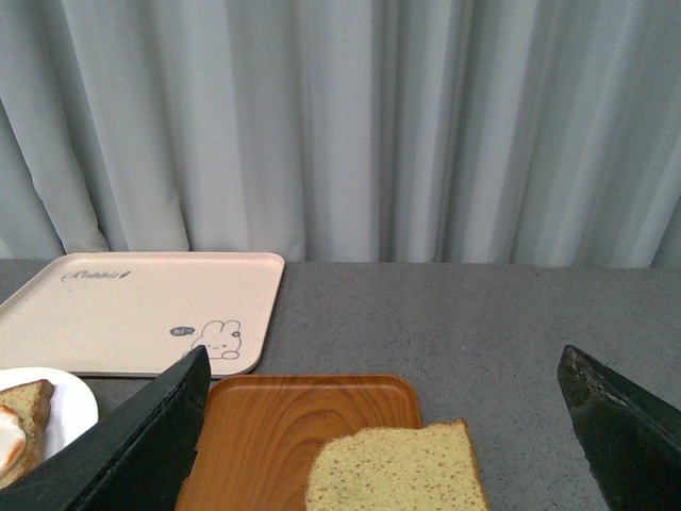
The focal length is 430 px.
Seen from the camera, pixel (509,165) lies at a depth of 61.4 centimeters.
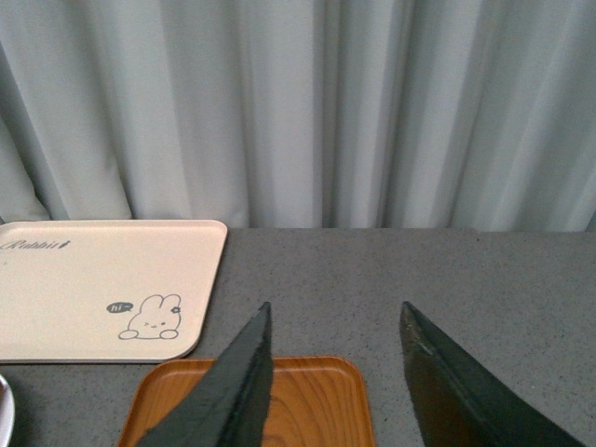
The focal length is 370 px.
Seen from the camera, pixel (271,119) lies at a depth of 51.8 centimeters.
